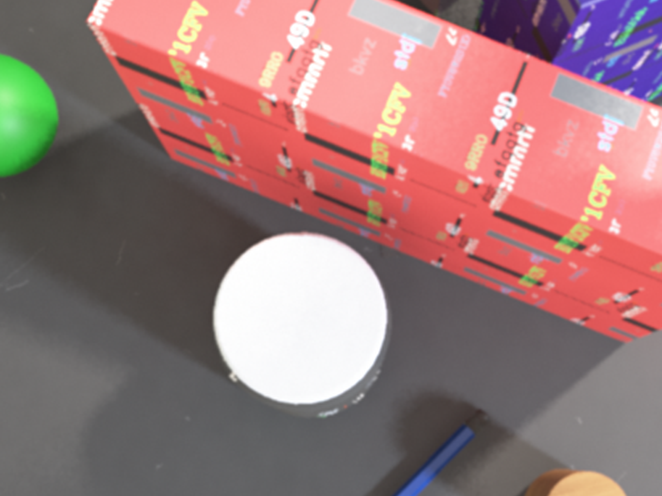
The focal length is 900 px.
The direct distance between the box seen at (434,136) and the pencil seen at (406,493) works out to 22.4 cm.
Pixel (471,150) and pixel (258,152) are 13.2 cm apart.
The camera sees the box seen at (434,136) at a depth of 36.2 cm.
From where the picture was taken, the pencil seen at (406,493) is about 49.4 cm away.
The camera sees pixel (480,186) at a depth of 36.4 cm.
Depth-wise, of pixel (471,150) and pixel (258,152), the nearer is pixel (471,150).
